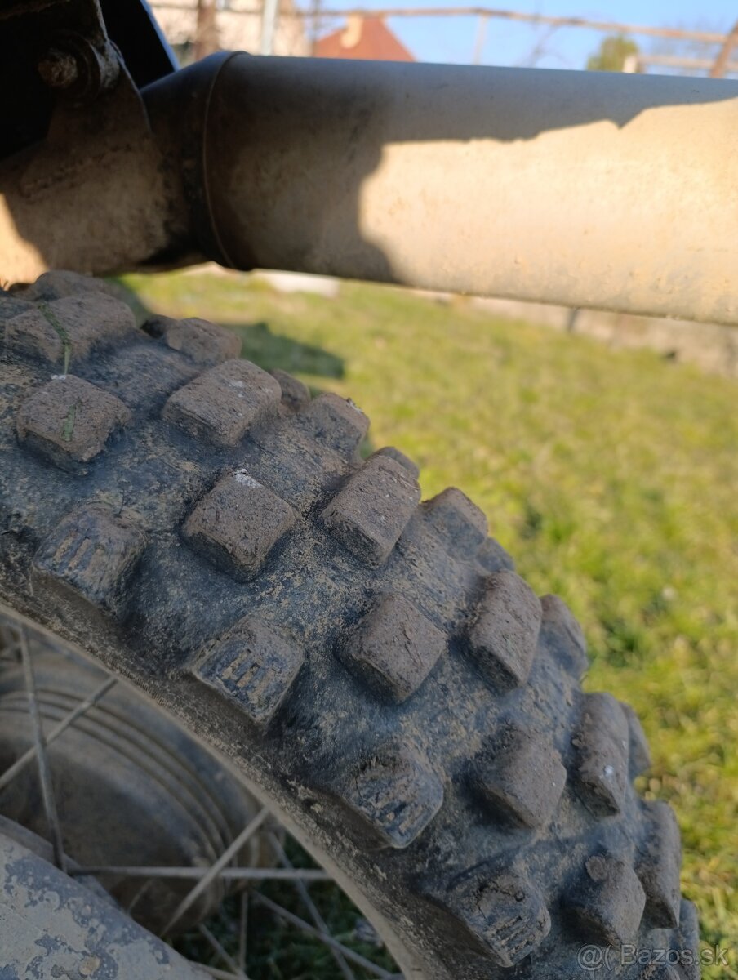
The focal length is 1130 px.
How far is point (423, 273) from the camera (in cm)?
38.1
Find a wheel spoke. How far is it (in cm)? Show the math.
Location: (42, 755)
Edges: (23, 626), (62, 869)
Apparent span = √((62 − 23)² + (869 − 626)²) = 246 px
Real span ≈ 7.5 cm
Depth = focal length × real span / apparent span = 1130 × 7.5 / 246 = 34.5 cm
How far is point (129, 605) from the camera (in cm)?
27.8
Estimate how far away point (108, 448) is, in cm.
29.4
